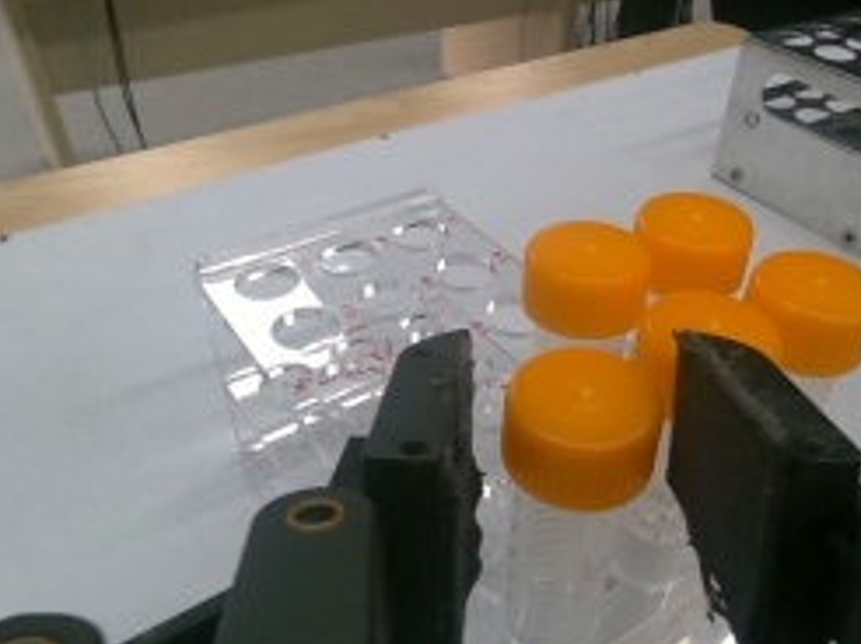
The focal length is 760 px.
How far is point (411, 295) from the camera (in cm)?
20.4
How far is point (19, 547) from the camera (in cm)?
22.1
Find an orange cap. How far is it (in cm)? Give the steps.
Location: (582, 414)
Edges: (573, 509), (589, 352)
Size in the image = sqrt((589 - 573)^2 + (509 - 352)^2) = 158 px
True size: about 1.9 cm
Distance from the camera = focal length * true size / size in the image = 760 * 1.9 / 158 = 9.1 cm
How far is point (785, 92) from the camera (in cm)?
38.6
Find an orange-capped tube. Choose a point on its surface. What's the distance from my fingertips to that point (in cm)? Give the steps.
Where the fingertips would meet: at (564, 398), depth: about 11.2 cm
Orange-capped tube: at (694, 232), depth: about 13.0 cm
Ahead = object depth - fingertip depth = 13.0 - 11.2 = 1.8 cm
Right of the fingertips: about 2.4 cm
Down from the fingertips: about -2.8 cm
Total distance = sqrt(ahead^2 + right^2 + down^2) = sqrt(1.8^2 + 2.4^2 + (-2.8)^2) = 4.1 cm
